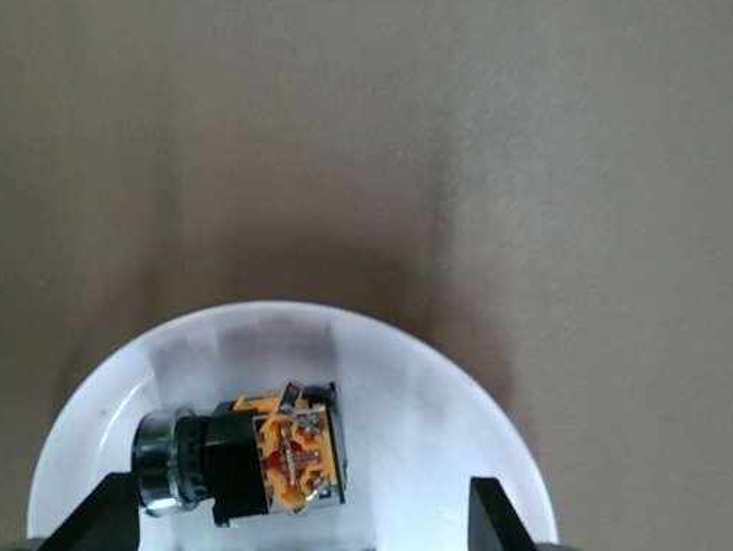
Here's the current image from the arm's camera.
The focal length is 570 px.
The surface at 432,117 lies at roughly 0.187m from the camera.
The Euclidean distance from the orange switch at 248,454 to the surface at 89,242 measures 0.095m.
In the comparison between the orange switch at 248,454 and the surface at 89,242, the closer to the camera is the orange switch at 248,454.
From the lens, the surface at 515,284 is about 0.192m away.
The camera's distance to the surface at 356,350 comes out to 0.189m.
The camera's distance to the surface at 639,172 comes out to 0.185m.
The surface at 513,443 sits 0.177m from the camera.
